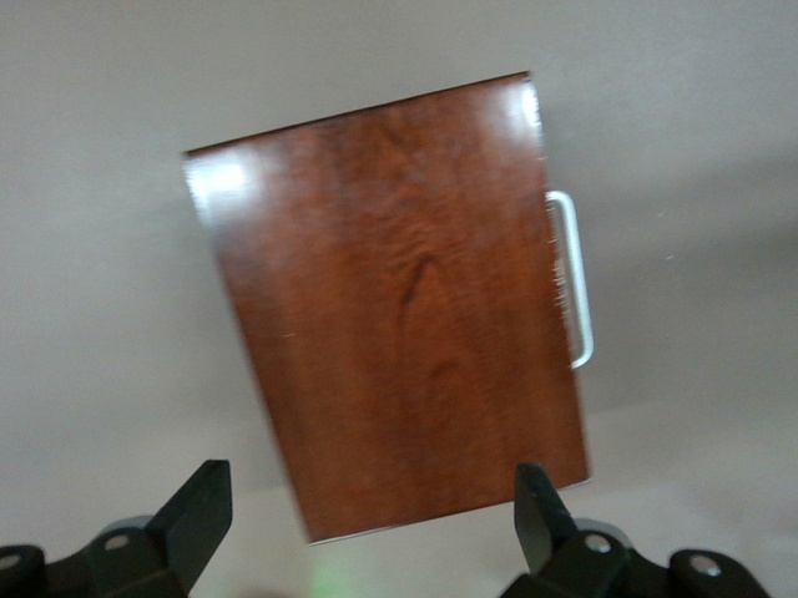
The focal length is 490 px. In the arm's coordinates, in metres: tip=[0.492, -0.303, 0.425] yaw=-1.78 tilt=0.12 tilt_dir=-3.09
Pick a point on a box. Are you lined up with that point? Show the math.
Box: at (399, 299)
Spot straight below the gripper: (380, 326)
Offset right in the picture ≈ 0.015 m
Offset up in the picture ≈ 0.022 m
Picture right, in the arm's axes = (cos(yaw), sin(yaw)) = (cos(-1.78), sin(-1.78)) = (-0.208, -0.978)
Picture up, in the arm's axes = (-sin(yaw), cos(yaw)) = (0.978, -0.208)
Move = offset right × picture right + offset up × picture up = 0.015 × (-0.208, -0.978) + 0.022 × (0.978, -0.208) = (0.018, -0.019) m
Goal = tip + move = (0.492, -0.303) + (0.018, -0.019) = (0.510, -0.322) m
Length of the move = √(0.018² + (-0.019)²) = 0.026 m
Lined up (within 0.02 m)? 0.026 ≥ 0.02, so no
